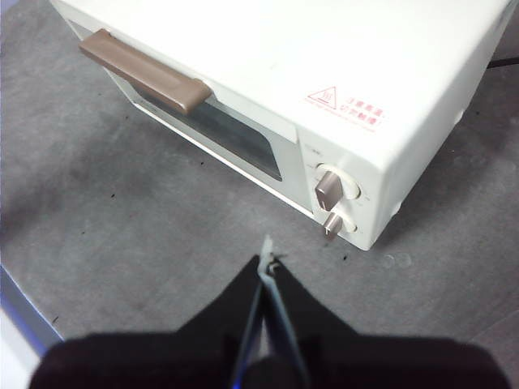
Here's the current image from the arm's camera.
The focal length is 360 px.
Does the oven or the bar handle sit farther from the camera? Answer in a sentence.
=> I'd go with the bar handle.
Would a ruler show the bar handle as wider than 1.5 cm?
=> Yes.
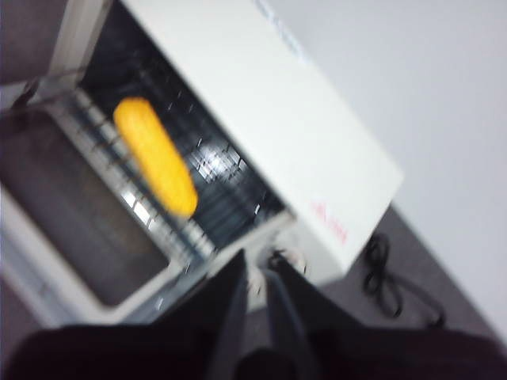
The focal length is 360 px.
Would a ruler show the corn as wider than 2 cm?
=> Yes.
